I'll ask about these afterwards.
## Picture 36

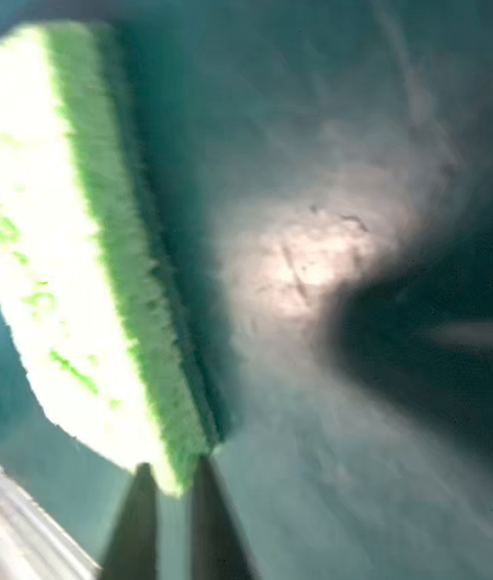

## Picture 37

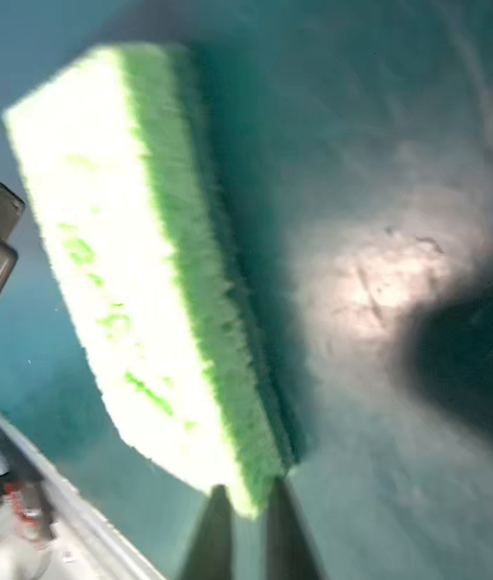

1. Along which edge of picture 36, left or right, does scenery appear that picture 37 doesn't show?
right
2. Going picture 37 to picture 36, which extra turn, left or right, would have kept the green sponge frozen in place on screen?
left
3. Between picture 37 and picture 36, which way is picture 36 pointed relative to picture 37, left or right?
right
